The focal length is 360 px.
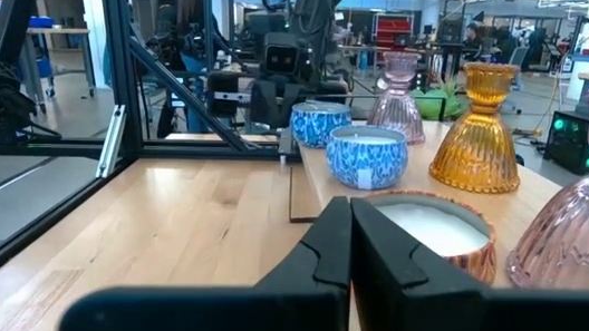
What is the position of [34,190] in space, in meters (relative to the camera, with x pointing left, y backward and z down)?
(1.794, -2.616, 0.167)

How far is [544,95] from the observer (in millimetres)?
4347

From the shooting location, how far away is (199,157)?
0.758 m

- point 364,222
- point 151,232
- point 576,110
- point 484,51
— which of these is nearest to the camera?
point 364,222

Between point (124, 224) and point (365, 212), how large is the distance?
1.599ft

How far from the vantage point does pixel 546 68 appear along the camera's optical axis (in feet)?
13.591

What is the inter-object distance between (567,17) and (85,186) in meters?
5.267

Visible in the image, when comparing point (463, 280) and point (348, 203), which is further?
point (348, 203)

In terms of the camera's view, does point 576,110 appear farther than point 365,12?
No

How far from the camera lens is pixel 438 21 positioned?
423.1 centimetres

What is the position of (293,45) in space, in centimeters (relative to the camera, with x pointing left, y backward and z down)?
(0.0, -48.1, -16.1)

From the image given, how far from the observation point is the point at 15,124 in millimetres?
754

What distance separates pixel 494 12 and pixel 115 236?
491.4 centimetres

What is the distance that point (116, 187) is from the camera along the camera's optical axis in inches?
24.32

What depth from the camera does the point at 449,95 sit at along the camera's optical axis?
59.9 cm

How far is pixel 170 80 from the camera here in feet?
2.335

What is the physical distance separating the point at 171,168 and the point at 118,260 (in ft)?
0.950

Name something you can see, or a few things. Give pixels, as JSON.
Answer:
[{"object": "copper-walled votive", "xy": [436, 233]}]
